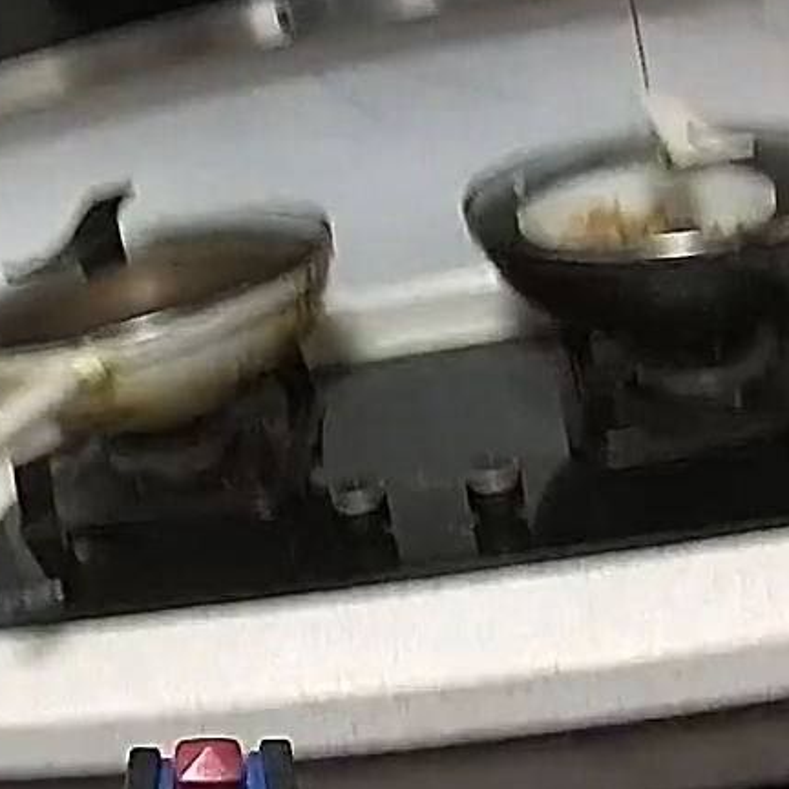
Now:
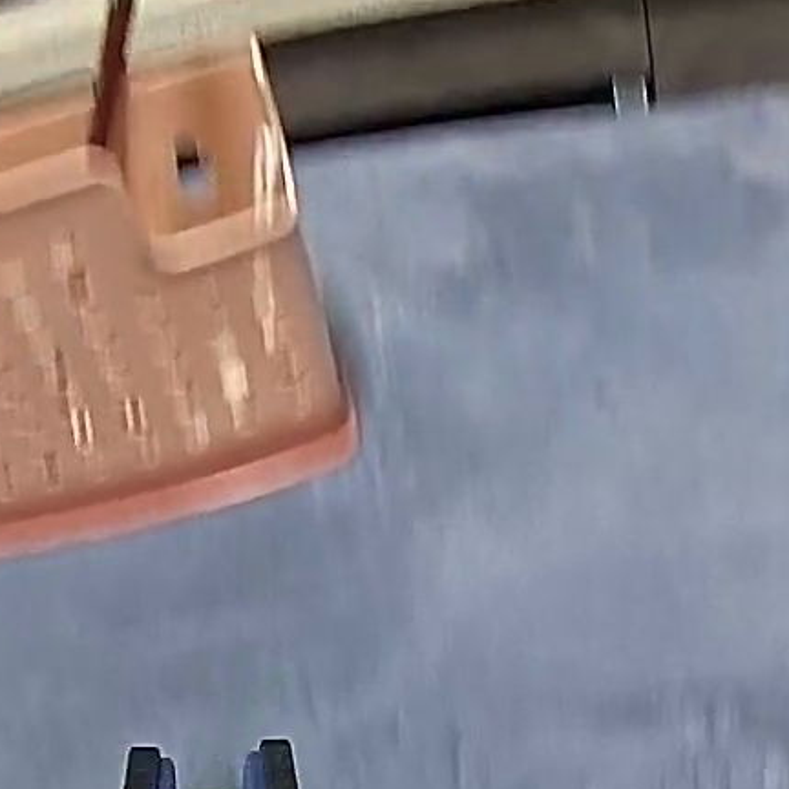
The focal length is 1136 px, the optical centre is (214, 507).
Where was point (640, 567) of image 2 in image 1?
out of view
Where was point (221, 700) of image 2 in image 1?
out of view
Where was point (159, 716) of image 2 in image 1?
out of view
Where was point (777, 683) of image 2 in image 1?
out of view
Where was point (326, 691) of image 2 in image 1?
out of view
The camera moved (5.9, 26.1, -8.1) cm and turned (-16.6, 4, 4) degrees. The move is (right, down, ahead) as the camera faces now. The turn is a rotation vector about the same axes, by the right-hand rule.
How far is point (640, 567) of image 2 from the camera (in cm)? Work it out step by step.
Match in image 1: out of view, so can't triangulate
Depth by eye ≈ 35.1 cm
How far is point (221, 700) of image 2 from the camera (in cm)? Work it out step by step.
Match in image 1: out of view, so can't triangulate
Depth by eye ≈ 36.3 cm
